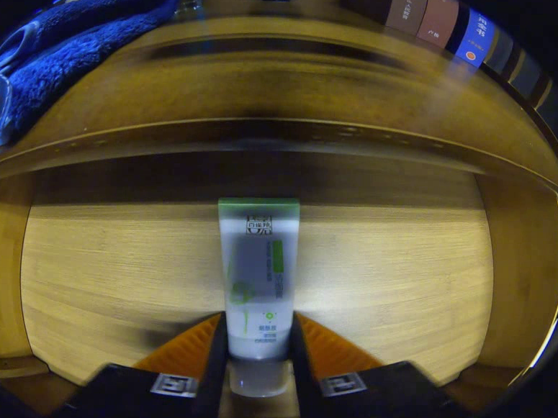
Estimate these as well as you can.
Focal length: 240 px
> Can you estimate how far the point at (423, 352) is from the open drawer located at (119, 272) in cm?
27.3
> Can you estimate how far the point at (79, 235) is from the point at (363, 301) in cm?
24.1
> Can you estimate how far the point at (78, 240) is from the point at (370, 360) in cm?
23.0
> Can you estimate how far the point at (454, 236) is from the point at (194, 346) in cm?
23.5
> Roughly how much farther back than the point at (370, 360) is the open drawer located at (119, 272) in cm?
6.4
